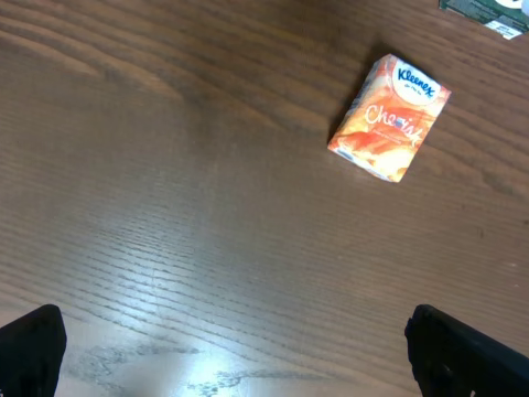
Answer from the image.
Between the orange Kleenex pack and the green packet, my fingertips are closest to the orange Kleenex pack.
